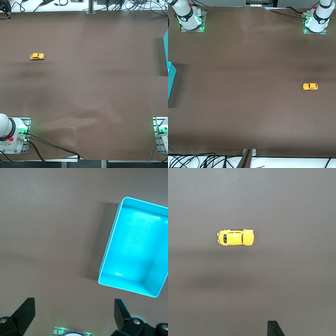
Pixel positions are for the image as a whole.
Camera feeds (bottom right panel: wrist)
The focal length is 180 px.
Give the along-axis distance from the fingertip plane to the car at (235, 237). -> 37.1 centimetres
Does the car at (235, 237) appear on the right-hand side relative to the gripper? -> yes
